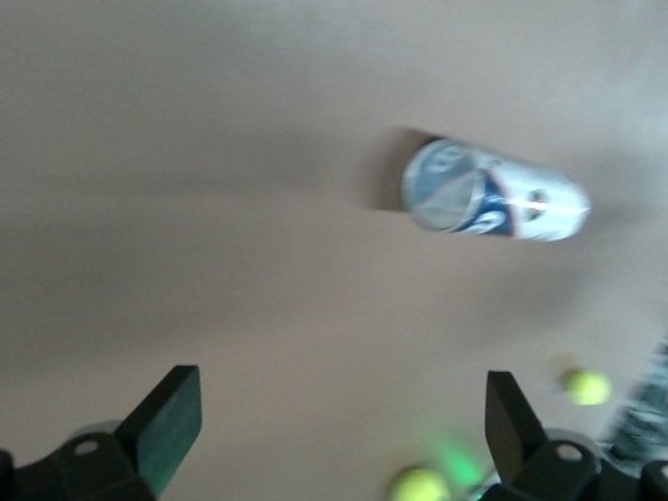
the can at pixel (460, 188) left-right relation to gripper ... right
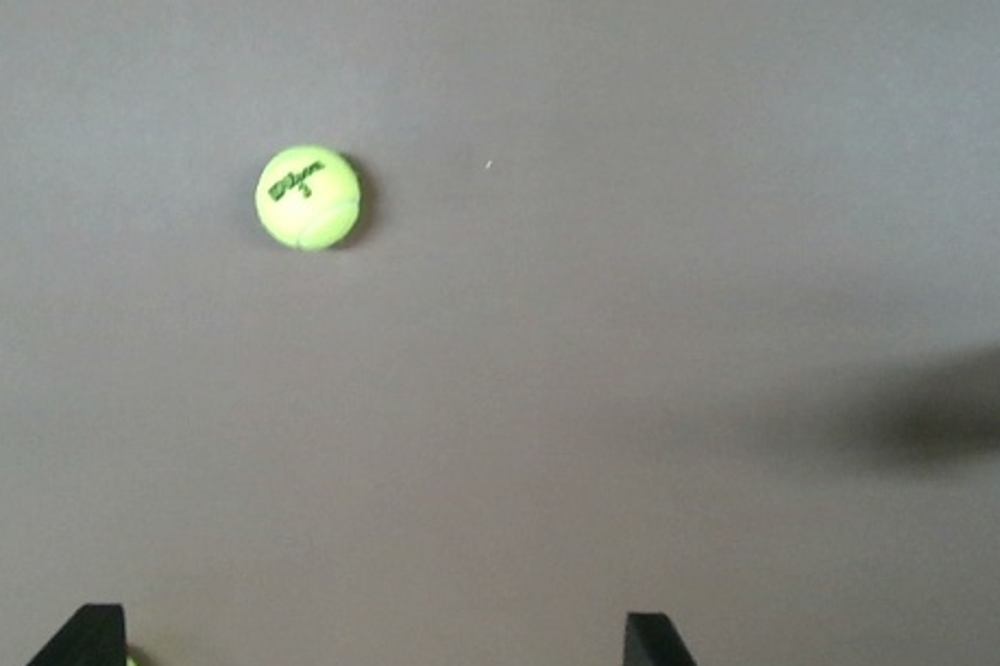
the tennis ball at pixel (308, 188) left-right relation to gripper ... left
